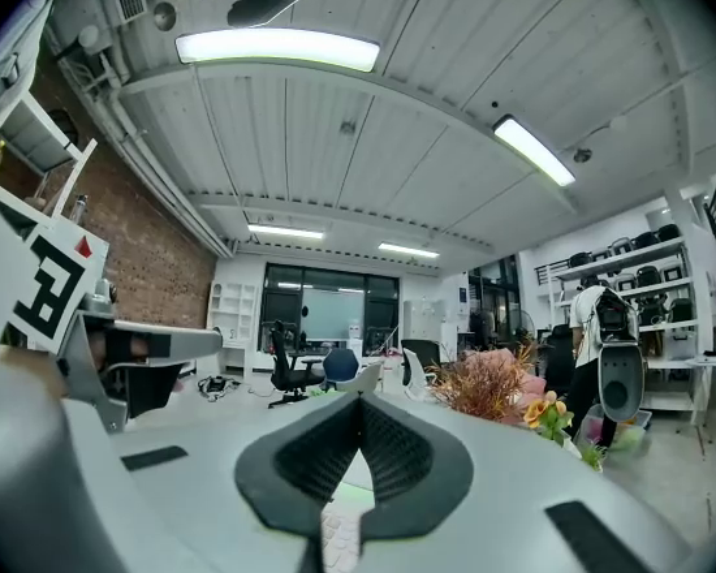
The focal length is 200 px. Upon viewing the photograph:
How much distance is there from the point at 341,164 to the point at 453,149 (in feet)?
3.90

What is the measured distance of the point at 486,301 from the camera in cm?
500.7

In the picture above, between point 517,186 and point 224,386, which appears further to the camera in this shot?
point 224,386

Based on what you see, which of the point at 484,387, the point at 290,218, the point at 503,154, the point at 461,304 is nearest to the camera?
the point at 484,387

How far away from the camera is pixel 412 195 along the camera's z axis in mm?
2449

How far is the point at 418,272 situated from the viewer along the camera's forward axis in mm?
4699

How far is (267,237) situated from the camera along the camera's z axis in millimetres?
3817

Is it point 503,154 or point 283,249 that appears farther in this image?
point 283,249

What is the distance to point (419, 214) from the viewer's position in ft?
9.25

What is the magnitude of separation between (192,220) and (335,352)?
9.409ft

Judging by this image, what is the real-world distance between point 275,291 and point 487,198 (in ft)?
14.16

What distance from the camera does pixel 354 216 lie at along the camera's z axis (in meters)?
2.88

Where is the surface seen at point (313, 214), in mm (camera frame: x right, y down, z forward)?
(-646, -1043, 2731)

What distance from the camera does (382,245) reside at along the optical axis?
3236 mm

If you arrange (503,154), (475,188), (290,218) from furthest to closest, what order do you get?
(290,218) > (475,188) > (503,154)

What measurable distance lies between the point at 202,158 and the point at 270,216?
1406 mm

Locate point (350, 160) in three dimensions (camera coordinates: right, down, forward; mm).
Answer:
(-83, -1367, 1955)

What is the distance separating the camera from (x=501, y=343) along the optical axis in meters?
4.55

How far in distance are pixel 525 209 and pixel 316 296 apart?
13.958 ft

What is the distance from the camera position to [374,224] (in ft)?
9.66

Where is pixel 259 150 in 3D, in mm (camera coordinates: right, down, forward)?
(-1048, -1459, 1765)

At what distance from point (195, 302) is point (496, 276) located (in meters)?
7.68

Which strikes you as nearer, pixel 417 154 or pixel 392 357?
pixel 417 154
